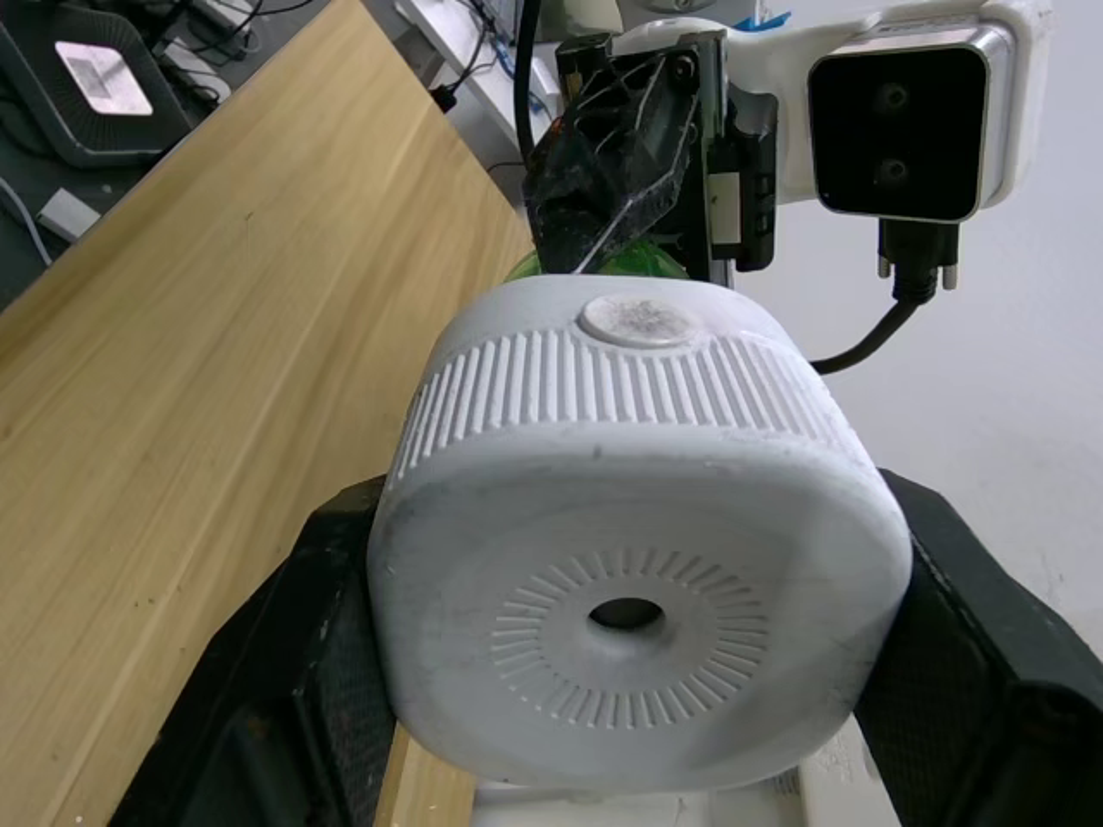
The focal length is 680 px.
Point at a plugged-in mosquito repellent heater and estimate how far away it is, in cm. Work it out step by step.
Location: (641, 552)
Edges: (376, 519), (908, 551)
Size in pixels = √((908 − 376)² + (551 − 519)²) = 533 px
True size ≈ 5.3 cm
Distance = focal length × true size / size in pixels = 680 × 5.3 / 533 = 6.8 cm
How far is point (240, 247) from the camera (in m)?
0.334
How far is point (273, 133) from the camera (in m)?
0.385
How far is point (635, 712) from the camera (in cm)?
8.0
